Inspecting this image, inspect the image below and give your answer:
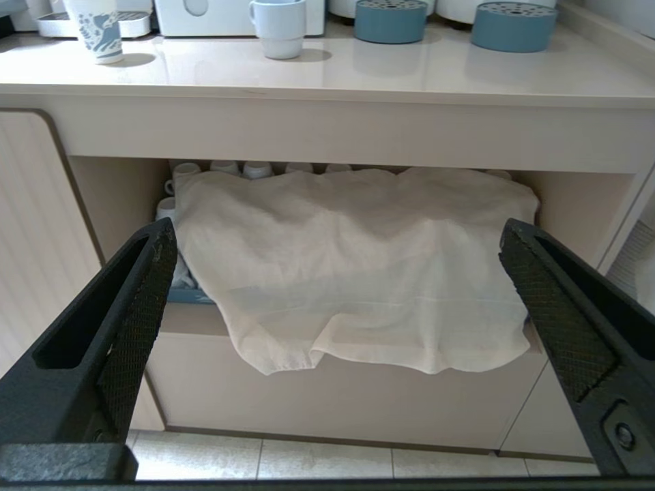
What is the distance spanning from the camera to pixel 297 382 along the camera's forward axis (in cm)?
94.8

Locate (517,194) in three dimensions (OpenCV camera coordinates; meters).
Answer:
(0.371, -0.100, 0.893)

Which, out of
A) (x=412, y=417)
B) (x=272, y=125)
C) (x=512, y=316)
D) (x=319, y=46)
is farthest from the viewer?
(x=412, y=417)

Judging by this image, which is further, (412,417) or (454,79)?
(412,417)

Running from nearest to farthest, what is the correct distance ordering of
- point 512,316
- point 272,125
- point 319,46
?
point 272,125, point 319,46, point 512,316

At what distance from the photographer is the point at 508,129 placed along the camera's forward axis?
1.915 feet

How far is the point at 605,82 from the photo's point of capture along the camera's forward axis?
0.594 metres

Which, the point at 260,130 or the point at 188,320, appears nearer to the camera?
the point at 260,130

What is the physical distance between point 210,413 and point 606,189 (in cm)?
92.7

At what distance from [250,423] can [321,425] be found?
17.1cm

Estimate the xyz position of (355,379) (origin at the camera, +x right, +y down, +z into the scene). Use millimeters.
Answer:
(57, 281, 932)

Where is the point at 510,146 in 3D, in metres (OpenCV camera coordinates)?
(0.239, -0.131, 0.600)

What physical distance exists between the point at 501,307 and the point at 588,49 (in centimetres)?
46.0

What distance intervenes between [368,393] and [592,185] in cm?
58.2

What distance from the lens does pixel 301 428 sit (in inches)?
42.14

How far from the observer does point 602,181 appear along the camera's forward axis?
2.296 feet

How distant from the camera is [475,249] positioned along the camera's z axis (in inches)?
33.17

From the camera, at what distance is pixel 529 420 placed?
100.3 cm

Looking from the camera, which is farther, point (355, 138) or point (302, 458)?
point (302, 458)

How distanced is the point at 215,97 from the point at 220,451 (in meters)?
0.888

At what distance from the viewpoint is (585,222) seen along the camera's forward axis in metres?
0.744

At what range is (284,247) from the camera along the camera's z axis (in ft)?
2.812

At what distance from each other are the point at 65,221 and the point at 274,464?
752mm
